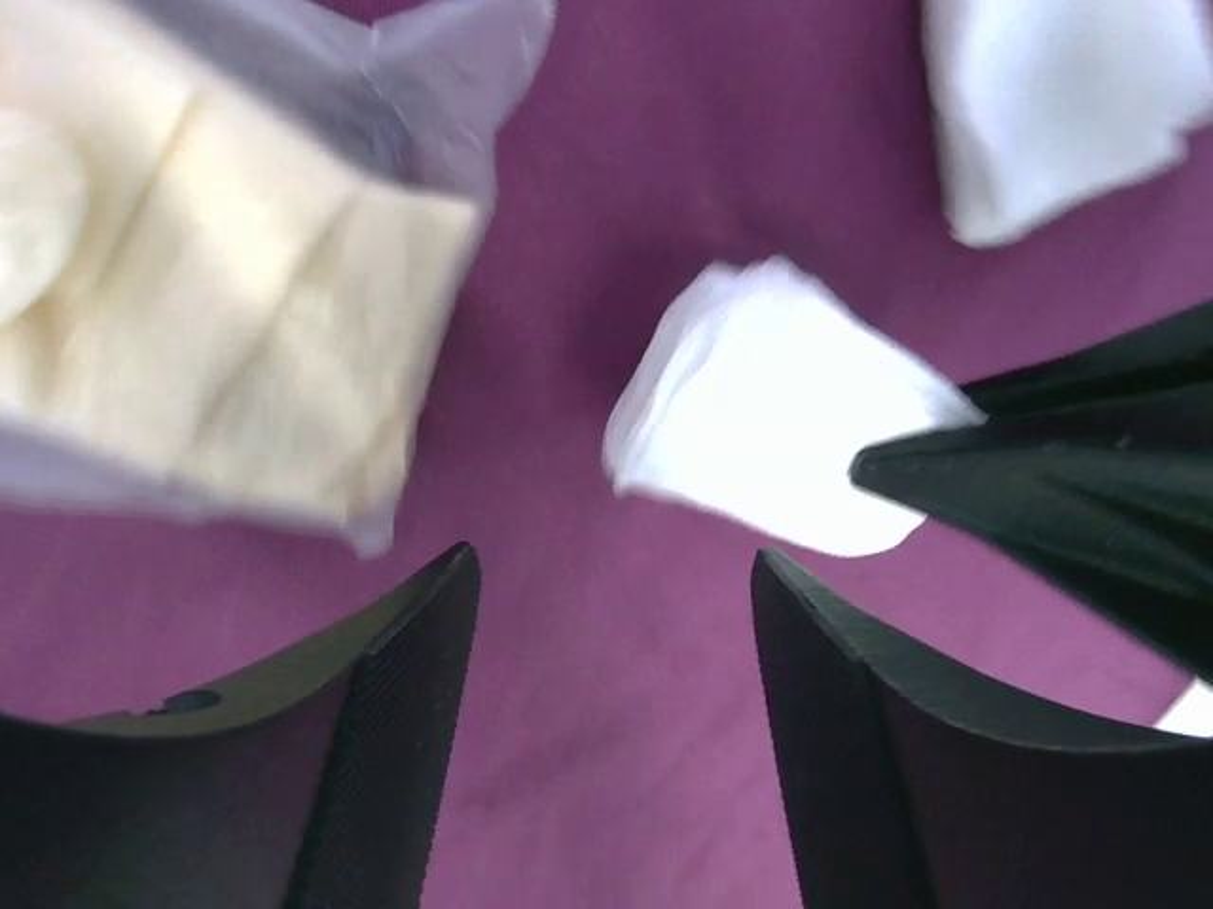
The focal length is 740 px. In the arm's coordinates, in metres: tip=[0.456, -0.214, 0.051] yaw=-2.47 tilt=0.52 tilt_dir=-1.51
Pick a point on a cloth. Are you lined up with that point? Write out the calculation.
Cloth: at (760, 389)
Where the gripper would land: (574, 493)
Offset right in the image ~ 0.030 m
Offset up in the image ~ 0.034 m
Image right, in the arm's axes = (cos(yaw), sin(yaw)) = (cos(-2.47), sin(-2.47)) = (-0.783, -0.622)
Image up, in the arm's axes = (-sin(yaw), cos(yaw)) = (0.622, -0.783)
Move = offset right * image right + offset up * image up = 0.030 * (-0.783, -0.622) + 0.034 * (0.622, -0.783) = (-0.002, -0.045) m
New position = tip + move = (0.456, -0.214) + (-0.002, -0.045) = (0.454, -0.259) m
Length of the move = sqrt((-0.002)**2 + (-0.045)**2) = 0.045 m
Lined up (within 0.02 m)? 0.045 >= 0.02, so no
